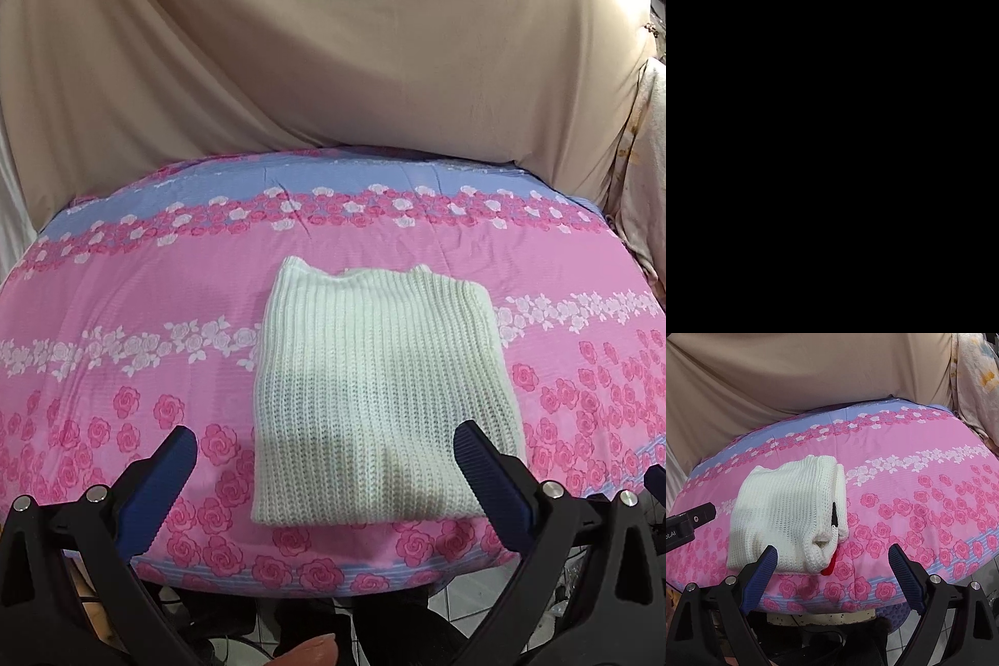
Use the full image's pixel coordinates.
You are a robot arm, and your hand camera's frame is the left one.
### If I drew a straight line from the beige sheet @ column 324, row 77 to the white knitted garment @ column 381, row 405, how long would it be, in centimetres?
About 58.6 centimetres, straight-line.

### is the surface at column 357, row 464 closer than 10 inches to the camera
Yep.

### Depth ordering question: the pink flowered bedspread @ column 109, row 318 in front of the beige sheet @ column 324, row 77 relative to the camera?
Yep.

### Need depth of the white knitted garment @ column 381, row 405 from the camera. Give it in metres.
That's 0.239 metres.

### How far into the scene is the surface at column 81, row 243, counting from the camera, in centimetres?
The surface at column 81, row 243 sits about 46.4 centimetres away.

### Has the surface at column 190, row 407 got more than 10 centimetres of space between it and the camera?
Yep.

